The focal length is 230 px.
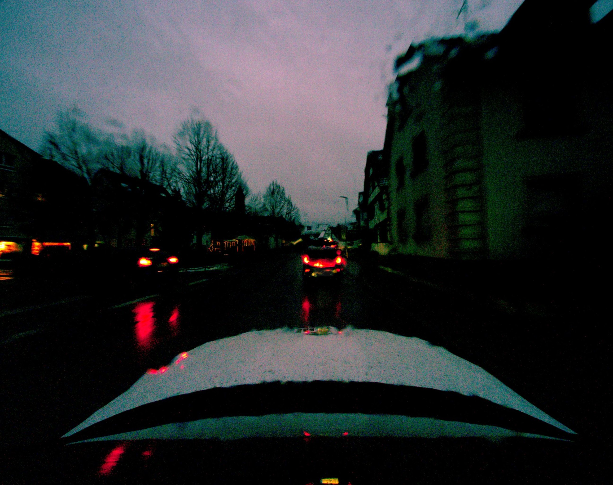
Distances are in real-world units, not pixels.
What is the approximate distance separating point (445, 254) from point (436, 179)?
8.12ft

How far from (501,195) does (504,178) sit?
0.47 metres

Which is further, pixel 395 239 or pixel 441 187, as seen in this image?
pixel 395 239

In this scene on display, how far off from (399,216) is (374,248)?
8.62 metres

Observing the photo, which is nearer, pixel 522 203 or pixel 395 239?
pixel 522 203

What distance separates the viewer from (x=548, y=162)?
6279mm

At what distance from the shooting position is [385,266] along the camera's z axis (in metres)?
12.0

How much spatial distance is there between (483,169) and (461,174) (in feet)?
1.82

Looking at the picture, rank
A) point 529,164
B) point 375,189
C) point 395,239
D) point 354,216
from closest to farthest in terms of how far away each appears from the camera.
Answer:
point 529,164, point 395,239, point 375,189, point 354,216

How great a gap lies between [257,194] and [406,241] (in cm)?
1853

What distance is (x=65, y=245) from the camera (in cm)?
2774

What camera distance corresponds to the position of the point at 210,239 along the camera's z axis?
164ft

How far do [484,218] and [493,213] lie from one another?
0.94ft

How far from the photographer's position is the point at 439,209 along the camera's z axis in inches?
298

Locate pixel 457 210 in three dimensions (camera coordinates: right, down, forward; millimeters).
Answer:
(4151, -863, 6472)

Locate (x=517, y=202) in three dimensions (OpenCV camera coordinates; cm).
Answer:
(570, -106, 633)

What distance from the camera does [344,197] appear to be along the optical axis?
2364 centimetres

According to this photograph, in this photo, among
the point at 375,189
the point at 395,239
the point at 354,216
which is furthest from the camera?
the point at 354,216

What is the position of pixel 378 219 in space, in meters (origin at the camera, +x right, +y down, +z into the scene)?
(5.42, -1.72, 18.48)

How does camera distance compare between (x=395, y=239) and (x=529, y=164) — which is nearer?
(x=529, y=164)

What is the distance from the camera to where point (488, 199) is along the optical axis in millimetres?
6338

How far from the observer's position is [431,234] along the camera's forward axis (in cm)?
815

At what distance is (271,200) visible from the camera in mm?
35864
